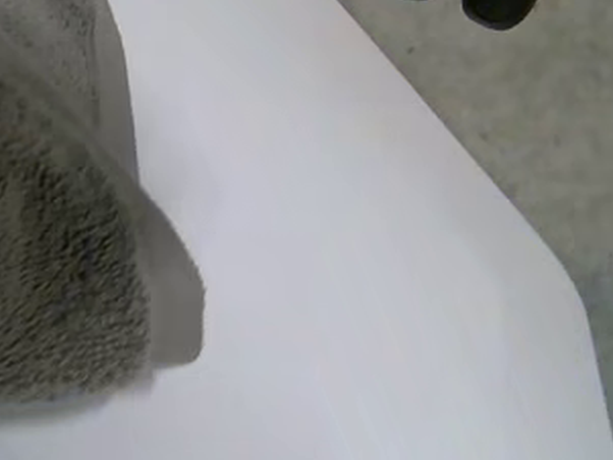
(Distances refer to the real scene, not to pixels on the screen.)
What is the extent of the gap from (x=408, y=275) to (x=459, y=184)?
8.04 inches

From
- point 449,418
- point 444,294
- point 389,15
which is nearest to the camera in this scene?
point 449,418

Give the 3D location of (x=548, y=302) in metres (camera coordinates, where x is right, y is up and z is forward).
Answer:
(0.175, -0.052, 0.630)

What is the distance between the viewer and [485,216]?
62.2cm

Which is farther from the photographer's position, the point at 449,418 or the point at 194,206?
the point at 449,418

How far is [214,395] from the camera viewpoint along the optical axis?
0.253m

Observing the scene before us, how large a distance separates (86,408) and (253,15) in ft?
1.067

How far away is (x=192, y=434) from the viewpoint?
23.5cm

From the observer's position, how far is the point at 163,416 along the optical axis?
22.9cm

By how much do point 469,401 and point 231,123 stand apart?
0.176 meters

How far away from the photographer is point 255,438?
258 mm

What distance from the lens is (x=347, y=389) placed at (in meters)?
0.319

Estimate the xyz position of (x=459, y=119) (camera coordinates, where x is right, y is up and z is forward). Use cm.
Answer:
(12.5, 9.4, 69.7)

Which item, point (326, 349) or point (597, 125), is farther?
point (597, 125)

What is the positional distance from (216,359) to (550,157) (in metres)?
0.505

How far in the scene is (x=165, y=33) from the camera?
0.376 m

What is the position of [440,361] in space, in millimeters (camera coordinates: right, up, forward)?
(63, -63, 404)

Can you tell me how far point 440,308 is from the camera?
44.4 cm

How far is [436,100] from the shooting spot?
0.693 metres

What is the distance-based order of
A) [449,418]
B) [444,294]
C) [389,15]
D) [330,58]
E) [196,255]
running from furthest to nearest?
1. [389,15]
2. [330,58]
3. [444,294]
4. [449,418]
5. [196,255]

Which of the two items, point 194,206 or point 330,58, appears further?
point 330,58

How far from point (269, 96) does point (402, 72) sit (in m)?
0.283

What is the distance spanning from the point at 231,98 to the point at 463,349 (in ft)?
0.584
